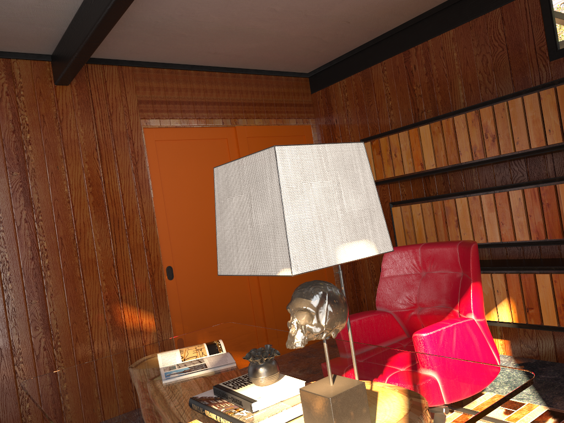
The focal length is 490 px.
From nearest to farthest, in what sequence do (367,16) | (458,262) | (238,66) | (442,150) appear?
(458,262) < (442,150) < (367,16) < (238,66)

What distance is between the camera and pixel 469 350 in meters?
2.14

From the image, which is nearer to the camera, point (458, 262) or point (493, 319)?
point (458, 262)

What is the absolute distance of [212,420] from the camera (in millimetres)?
1489

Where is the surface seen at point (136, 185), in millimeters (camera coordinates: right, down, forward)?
(-1097, -193, 3679)

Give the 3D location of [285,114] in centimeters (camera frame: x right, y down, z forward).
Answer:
(3, -92, 460)

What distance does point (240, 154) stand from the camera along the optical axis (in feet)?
14.0

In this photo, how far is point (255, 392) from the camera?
1.48 m

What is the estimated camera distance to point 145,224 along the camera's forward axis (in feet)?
12.1

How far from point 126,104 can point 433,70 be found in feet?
7.68

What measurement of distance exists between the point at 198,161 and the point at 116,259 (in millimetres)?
1058

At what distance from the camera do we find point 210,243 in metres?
4.06

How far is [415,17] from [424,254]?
2.04 metres

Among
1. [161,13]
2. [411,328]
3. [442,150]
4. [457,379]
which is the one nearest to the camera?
[457,379]

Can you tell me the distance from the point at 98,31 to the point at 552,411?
10.3 feet

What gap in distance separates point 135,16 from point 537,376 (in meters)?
3.34

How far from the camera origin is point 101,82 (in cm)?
360

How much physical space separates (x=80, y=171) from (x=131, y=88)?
0.77 meters

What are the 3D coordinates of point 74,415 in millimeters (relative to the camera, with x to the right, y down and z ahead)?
(-737, 721, 1730)

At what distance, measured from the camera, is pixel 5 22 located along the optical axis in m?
2.84

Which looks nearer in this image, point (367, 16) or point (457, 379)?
point (457, 379)

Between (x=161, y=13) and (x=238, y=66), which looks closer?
(x=161, y=13)

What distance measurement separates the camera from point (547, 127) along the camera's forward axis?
2.78m
